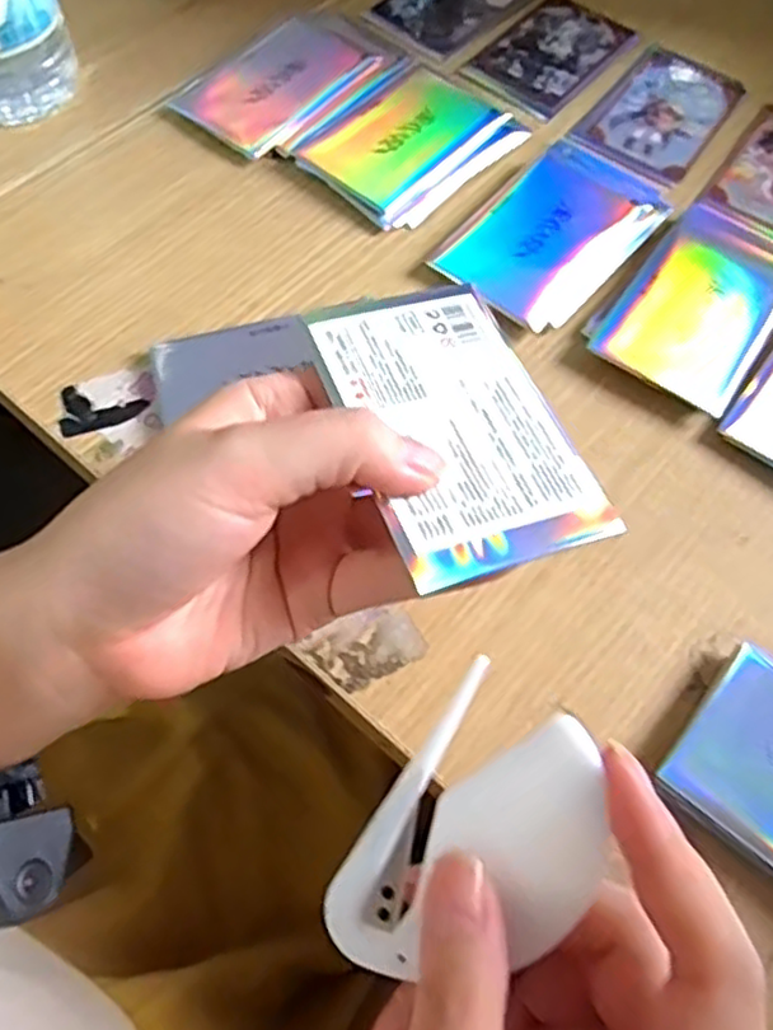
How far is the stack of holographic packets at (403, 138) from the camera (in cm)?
39.1
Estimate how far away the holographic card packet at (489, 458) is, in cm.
21.8
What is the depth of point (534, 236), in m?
0.362
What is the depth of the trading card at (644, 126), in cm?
41.1
